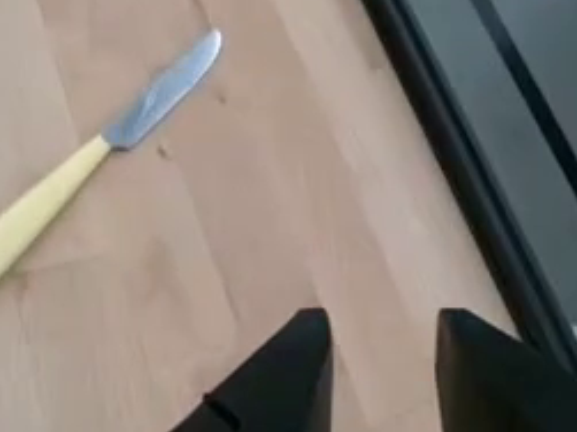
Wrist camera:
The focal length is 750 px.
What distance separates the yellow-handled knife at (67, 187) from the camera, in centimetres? ~35.1 centimetres
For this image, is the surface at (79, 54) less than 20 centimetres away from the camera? No
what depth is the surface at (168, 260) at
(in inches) ~14.1 inches
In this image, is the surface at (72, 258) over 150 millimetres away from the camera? Yes
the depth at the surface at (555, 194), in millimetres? ~1719 millimetres
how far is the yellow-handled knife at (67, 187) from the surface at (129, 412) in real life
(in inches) ~4.3 inches
